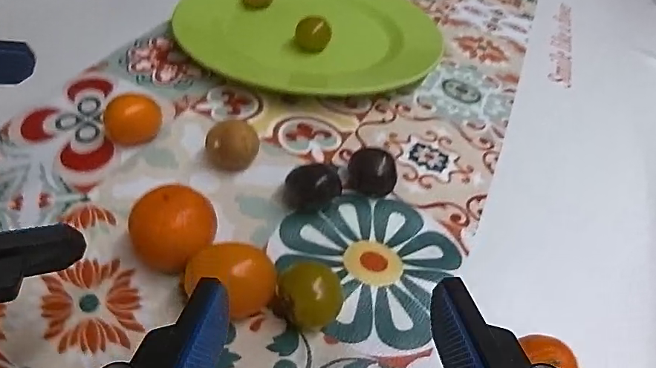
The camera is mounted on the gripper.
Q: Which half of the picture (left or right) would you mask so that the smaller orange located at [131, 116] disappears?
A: Left.
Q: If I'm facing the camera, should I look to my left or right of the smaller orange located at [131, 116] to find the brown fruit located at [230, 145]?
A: Left.
